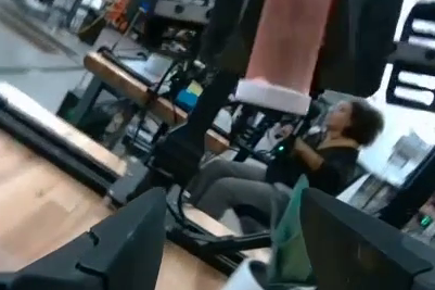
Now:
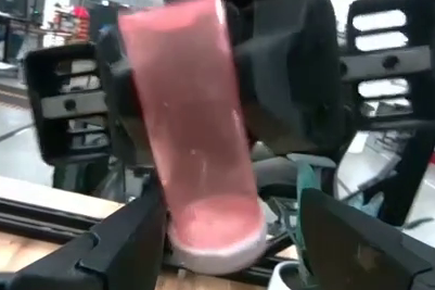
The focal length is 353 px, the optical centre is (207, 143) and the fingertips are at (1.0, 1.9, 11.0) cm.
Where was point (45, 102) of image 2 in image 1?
[159, 3]
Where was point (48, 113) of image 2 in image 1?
[159, 11]
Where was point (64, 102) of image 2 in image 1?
[175, 7]
